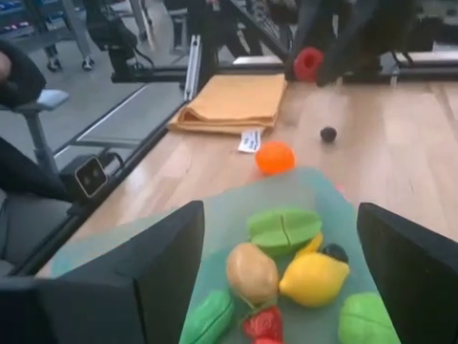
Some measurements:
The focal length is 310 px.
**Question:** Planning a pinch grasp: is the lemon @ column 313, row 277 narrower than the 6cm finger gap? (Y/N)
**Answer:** Y

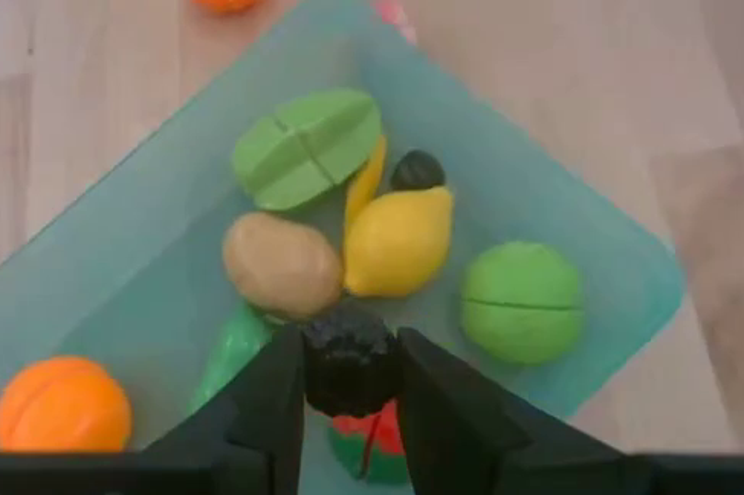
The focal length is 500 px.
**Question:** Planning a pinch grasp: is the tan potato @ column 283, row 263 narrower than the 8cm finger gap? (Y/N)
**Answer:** Y

